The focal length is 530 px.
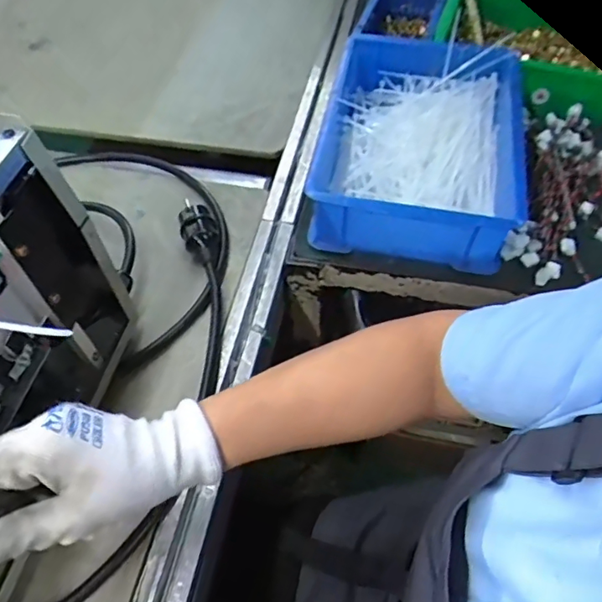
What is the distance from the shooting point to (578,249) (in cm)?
56.6

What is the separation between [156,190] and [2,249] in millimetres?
312

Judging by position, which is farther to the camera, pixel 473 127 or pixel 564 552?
pixel 473 127

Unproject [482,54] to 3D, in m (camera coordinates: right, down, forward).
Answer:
(0.232, -0.314, 0.671)

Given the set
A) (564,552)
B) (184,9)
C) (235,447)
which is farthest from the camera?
(184,9)

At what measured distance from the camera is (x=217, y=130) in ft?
2.32

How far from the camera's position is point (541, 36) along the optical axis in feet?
2.53

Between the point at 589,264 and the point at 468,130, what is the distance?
0.700 feet

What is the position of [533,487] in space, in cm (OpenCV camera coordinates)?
(12.2, 9.8, 27.6)

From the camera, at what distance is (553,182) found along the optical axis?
0.63 metres

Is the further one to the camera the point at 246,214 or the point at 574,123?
the point at 574,123

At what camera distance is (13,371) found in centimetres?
37.4

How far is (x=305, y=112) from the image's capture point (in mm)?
735

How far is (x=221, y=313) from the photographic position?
53.8cm

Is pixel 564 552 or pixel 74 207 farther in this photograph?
pixel 74 207

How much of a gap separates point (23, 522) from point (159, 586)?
0.16 meters

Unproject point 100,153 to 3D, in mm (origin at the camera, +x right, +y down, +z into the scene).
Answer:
(-259, -190, 678)

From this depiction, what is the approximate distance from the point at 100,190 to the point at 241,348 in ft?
0.92

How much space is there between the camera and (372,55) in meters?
0.68

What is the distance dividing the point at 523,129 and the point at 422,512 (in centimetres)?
49.9

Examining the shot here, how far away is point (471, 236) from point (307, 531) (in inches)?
16.57

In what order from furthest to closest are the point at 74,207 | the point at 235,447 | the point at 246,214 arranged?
the point at 246,214
the point at 74,207
the point at 235,447

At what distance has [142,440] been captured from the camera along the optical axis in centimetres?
32.3
